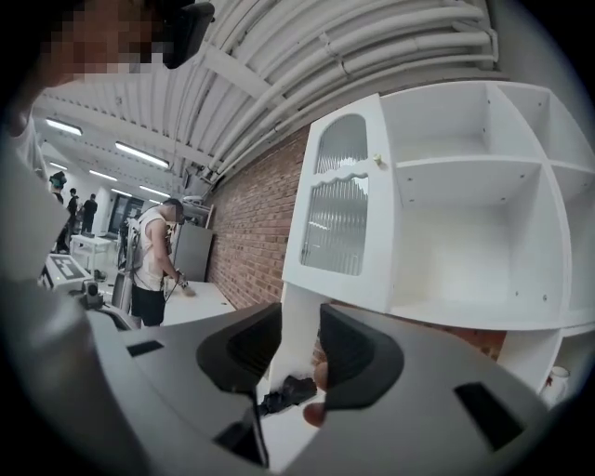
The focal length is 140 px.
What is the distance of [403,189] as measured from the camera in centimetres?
35.1

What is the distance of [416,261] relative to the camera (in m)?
0.400

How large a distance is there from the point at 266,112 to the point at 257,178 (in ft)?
2.664

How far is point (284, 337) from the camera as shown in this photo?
16.47 inches

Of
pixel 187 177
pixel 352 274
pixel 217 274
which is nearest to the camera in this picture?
pixel 352 274

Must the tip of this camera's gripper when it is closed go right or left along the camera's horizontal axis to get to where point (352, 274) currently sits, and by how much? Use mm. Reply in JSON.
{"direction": "right", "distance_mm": 120}

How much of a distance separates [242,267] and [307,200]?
3.620 ft

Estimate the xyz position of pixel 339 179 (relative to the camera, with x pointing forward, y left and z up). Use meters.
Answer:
(0.363, -0.111, 0.155)

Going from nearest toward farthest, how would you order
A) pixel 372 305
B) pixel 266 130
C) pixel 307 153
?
1. pixel 372 305
2. pixel 307 153
3. pixel 266 130

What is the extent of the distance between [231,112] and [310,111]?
3.685 feet

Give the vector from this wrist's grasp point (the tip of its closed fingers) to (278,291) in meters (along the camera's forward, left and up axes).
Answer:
(0.774, 0.131, -0.312)

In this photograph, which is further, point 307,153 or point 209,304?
point 209,304

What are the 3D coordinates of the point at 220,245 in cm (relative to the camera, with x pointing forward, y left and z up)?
(183.3, 111.3, -14.0)

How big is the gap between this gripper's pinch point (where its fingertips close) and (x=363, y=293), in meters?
0.207

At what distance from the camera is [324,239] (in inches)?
13.98

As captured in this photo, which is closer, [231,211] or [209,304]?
[209,304]

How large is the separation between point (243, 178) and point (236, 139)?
2.292ft

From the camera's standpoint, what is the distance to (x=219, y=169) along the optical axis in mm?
2050

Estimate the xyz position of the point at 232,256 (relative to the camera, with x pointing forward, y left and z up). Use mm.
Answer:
(1475, 744, -225)

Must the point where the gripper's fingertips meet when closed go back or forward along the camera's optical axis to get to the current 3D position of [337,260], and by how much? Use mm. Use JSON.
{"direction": "forward", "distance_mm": 211}

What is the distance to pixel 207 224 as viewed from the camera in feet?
7.942

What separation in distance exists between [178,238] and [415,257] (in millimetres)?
2514

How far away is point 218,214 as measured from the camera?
89.66 inches

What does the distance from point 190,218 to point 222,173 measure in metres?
1.199

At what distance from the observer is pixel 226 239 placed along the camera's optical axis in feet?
5.652

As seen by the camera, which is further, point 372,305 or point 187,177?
point 187,177

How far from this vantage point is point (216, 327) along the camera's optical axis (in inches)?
2.32
